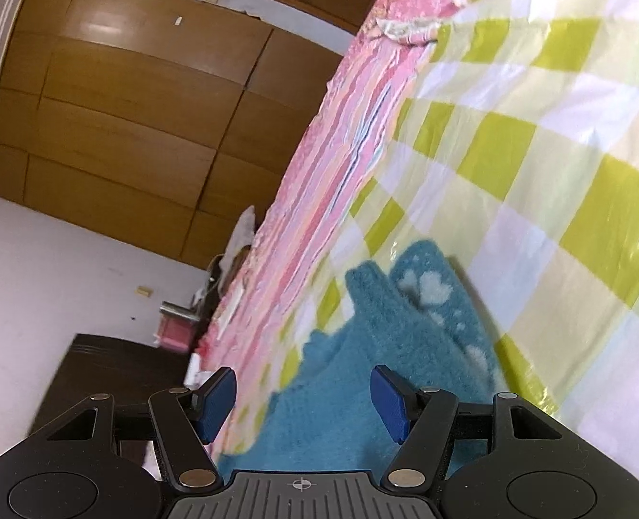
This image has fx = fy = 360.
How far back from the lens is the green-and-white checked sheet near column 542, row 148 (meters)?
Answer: 0.175
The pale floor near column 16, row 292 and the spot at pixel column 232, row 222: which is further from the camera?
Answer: spot at pixel column 232, row 222
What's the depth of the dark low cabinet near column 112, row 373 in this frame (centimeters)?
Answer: 130.9
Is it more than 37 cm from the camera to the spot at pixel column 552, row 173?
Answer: no
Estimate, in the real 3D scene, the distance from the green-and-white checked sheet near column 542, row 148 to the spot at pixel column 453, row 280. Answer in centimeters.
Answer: 9.9
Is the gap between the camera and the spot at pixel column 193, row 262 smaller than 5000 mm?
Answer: yes
